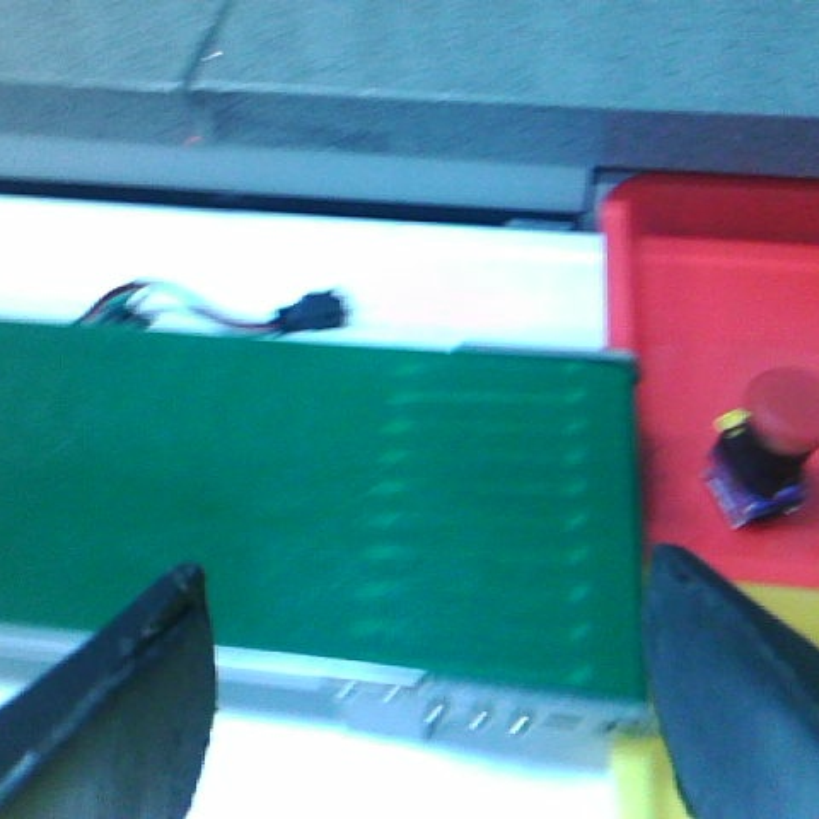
Q: The gripper won't move. Which way, right or left in this image, does the red tray at x=739, y=277 have to travel to get in line with it? Return JSON.
A: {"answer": "left"}
Q: Which way along the left-right axis of the frame is the red button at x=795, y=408 from the hand? Return JSON.
A: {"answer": "right"}
Q: Would a 50 centimetres advance along the gripper axis leave the fingertips short of the level of the red button? Return JSON.
A: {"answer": false}
Q: On screen, relative to the red button, is the red tray at x=739, y=277 up or down? Return JSON.
A: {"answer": "up"}
